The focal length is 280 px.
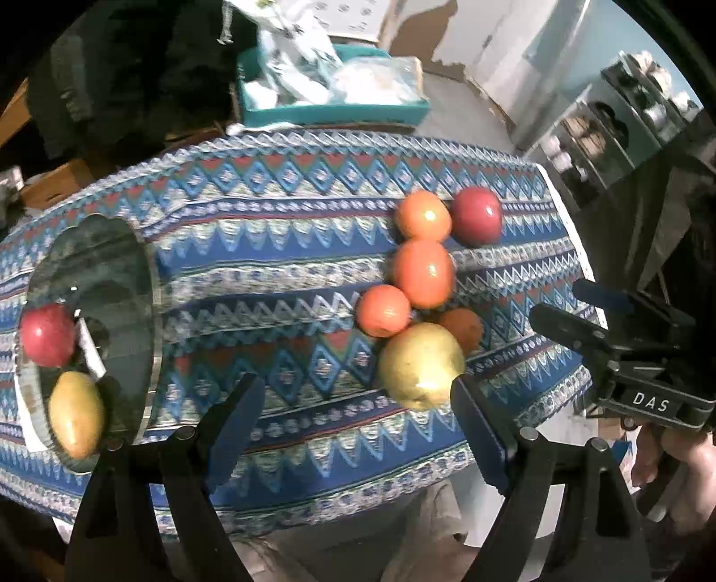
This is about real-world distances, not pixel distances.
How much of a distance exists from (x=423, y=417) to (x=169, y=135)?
866 mm

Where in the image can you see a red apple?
(47, 334)

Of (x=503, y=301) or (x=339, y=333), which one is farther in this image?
(x=503, y=301)

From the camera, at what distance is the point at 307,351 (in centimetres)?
22.7

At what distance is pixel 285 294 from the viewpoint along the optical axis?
0.237m

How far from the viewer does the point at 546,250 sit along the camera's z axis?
36.1cm

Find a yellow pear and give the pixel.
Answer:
[76, 419]

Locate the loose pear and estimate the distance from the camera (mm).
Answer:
[421,365], 187 mm

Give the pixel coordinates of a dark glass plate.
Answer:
(103, 287)

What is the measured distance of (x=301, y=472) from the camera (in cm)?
18.3

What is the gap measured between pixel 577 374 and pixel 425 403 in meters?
0.277

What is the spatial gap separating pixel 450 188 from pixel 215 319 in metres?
0.333

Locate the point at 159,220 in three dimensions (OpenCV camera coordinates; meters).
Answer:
(-0.204, -0.085, 0.223)

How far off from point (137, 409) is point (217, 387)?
0.098m

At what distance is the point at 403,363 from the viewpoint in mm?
191

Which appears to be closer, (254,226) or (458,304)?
(254,226)

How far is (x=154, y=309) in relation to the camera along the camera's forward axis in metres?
0.161

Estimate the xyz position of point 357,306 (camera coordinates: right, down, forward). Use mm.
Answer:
(1, 4, 239)

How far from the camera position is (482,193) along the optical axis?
27.5 cm

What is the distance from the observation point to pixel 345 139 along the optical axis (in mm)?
296
